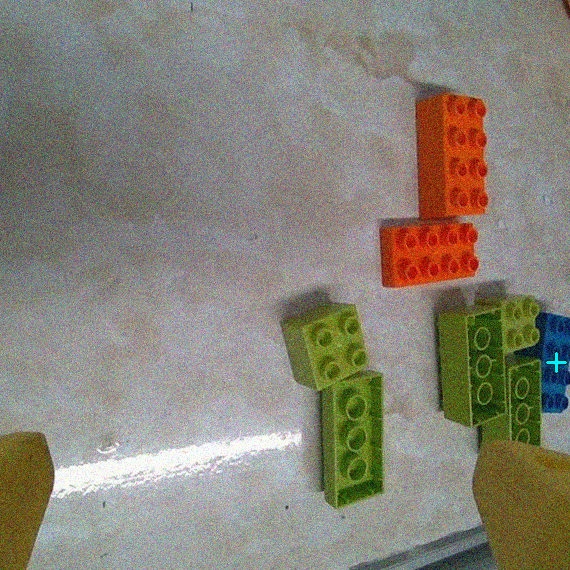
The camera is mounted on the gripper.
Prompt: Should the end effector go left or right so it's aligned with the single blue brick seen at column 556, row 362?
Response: Right.

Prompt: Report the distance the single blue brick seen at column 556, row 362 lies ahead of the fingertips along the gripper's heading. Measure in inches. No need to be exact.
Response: 7 inches.

